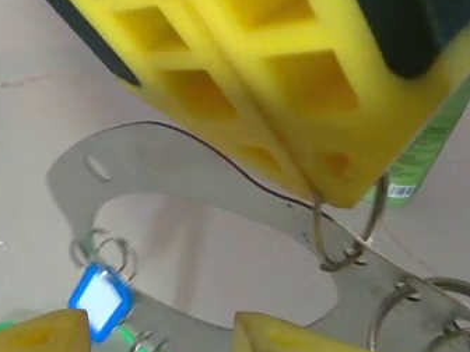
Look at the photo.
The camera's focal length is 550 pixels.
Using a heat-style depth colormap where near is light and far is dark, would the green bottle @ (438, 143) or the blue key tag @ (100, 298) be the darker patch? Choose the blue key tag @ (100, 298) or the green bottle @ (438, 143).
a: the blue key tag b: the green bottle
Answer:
b
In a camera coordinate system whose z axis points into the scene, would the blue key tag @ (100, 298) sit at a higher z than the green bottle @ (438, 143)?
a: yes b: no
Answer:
b
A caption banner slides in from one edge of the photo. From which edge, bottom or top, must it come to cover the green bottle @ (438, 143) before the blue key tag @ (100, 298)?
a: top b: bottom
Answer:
a
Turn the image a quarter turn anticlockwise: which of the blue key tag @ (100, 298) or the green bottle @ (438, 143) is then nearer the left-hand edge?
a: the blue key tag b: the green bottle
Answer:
b
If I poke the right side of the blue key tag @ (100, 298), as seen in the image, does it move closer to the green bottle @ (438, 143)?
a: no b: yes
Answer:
a
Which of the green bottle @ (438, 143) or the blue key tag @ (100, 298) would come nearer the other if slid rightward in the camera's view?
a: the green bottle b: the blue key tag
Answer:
b
